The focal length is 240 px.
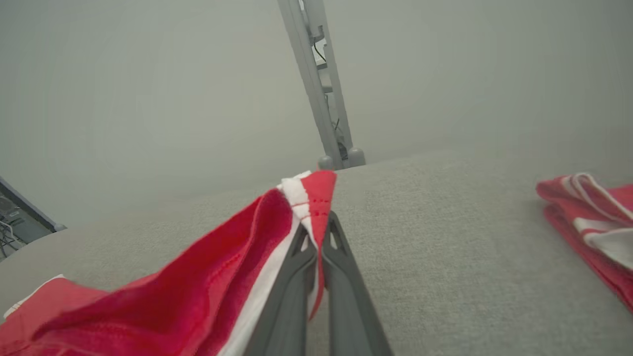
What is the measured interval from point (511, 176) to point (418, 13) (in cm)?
36.7

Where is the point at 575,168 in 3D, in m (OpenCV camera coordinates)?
(0.227, -0.025, 0.204)

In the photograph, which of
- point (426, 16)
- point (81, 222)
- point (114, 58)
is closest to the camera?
point (426, 16)

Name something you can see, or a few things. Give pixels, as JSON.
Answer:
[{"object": "white-edged hem", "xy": [309, 198]}]

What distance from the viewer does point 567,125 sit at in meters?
0.515

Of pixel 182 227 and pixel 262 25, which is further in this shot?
pixel 262 25

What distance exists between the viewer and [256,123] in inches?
22.35

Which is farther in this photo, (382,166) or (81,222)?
(81,222)

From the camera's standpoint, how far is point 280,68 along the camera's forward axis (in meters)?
0.495

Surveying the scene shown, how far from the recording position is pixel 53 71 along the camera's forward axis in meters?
0.510

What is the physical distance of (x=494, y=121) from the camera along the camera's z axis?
530 mm

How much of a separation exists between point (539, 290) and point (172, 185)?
77.8 centimetres

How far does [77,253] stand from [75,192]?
0.568 m

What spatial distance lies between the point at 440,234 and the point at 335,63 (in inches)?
16.86

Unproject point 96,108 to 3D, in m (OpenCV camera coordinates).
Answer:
(-0.518, -0.211, 0.560)

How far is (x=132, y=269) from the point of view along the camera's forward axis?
10.30 inches

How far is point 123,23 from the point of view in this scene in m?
0.453

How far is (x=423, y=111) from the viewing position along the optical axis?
20.91 inches
